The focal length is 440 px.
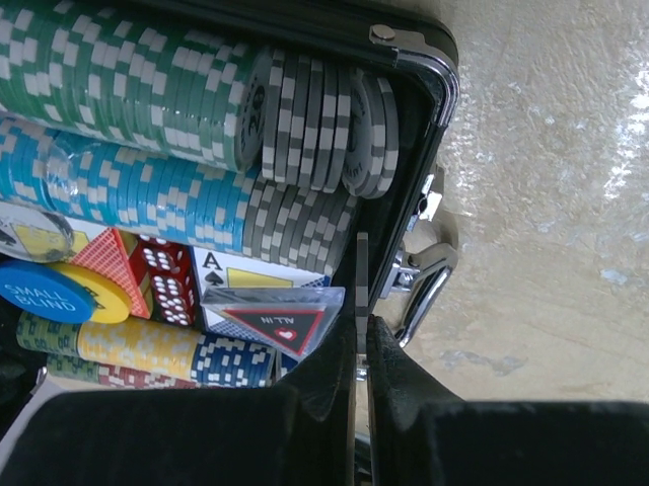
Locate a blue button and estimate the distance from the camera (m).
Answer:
(32,290), 0.240 m

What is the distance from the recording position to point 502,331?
0.844ft

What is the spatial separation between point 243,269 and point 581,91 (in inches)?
6.07

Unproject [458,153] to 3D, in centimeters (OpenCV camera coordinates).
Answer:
(5.2, -3.5, 16.8)

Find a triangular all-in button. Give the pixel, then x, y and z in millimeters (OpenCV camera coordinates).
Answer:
(281, 319), at (-20, 37, 217)

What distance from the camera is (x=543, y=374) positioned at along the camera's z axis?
288 mm

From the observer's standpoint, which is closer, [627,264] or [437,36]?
[437,36]

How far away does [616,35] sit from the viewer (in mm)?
124

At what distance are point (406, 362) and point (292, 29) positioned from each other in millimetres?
86

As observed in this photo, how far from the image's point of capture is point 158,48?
12.1 cm

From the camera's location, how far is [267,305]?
209 mm

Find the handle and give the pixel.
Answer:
[428,284]

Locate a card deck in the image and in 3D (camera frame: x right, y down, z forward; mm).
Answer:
(245, 274), at (-36, 15, 211)

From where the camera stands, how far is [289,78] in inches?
4.72

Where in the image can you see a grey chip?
(361, 268)

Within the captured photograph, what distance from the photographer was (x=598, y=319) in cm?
22.9

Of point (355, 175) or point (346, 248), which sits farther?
point (346, 248)

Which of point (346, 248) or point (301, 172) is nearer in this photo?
point (301, 172)

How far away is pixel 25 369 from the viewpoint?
32.7 cm

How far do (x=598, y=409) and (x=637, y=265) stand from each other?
0.675 ft

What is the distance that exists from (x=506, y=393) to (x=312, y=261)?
0.788 feet

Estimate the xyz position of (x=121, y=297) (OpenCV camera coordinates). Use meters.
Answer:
(-0.108, 0.029, 0.245)
